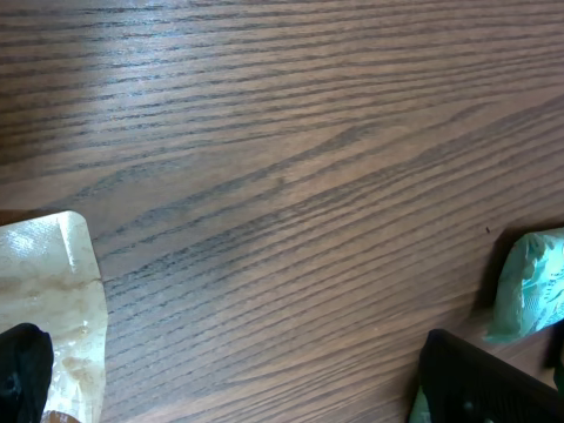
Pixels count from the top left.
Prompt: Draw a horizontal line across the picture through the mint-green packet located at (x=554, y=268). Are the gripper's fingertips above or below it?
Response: The gripper's fingertips appear below the mint-green packet located at (x=554, y=268) in the picture.

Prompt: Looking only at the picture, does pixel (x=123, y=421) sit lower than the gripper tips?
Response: Yes.

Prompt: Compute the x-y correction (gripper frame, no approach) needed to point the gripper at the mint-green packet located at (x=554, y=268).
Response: Go 19.5 cm right and 5.8 cm down.

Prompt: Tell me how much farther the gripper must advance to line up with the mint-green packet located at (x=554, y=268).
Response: 11.8 cm ahead.

